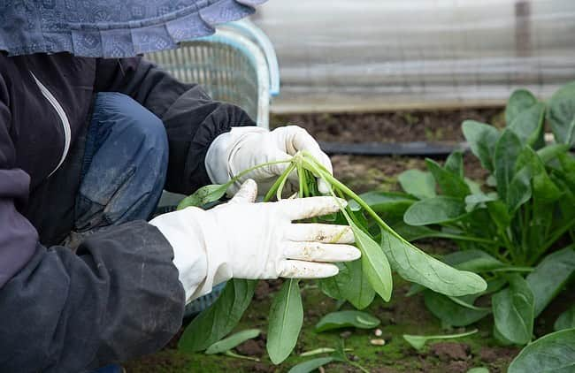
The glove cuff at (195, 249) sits 143 cm from the camera.
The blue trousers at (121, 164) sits 165 cm from the camera.
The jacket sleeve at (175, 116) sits 172 cm from the camera.
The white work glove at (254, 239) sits 145 cm from the camera.
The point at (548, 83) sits 238 cm from the camera.
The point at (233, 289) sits 159 cm from the camera.
